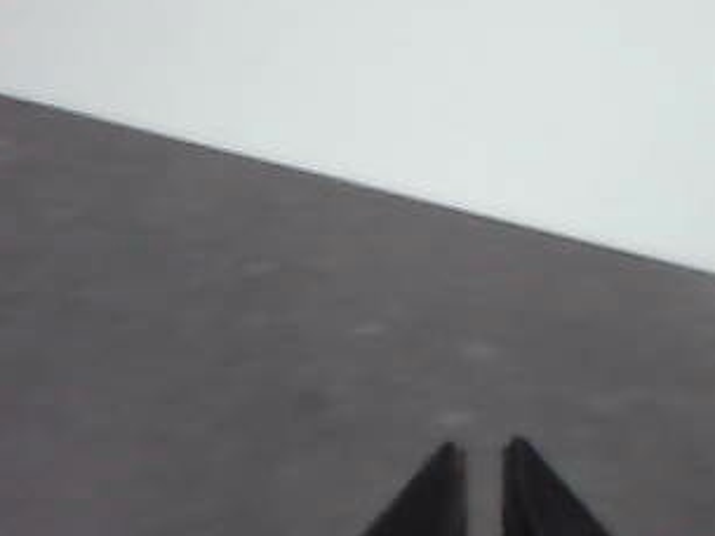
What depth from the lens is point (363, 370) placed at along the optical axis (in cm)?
57.1

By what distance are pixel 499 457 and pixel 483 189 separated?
0.942ft

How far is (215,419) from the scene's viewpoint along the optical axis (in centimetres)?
50.5

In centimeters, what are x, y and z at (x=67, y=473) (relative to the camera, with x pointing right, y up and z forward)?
(-11.5, -8.2, 45.1)

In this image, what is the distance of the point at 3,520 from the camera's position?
0.421m

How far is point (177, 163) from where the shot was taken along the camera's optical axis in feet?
2.402

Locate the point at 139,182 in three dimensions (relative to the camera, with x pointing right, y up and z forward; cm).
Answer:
(-13.6, 5.5, 69.2)

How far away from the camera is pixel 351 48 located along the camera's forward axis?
724mm

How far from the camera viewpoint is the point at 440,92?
2.429 ft

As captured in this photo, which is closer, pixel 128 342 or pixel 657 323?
pixel 128 342

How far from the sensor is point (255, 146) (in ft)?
2.491

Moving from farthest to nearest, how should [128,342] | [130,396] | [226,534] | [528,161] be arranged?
[528,161] → [128,342] → [130,396] → [226,534]

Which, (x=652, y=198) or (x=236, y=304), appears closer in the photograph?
(x=236, y=304)

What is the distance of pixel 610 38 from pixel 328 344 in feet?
1.014

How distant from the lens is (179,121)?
749mm

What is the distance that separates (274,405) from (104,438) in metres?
0.083

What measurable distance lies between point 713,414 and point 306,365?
0.819ft

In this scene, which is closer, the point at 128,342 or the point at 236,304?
the point at 128,342

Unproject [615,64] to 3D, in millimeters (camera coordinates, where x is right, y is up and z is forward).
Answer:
(180, 143, 730)

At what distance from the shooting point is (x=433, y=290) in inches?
26.40

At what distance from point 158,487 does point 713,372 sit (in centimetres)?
38.0

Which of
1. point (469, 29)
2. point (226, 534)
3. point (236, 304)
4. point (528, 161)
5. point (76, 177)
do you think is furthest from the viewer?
point (528, 161)

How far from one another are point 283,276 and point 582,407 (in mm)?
189
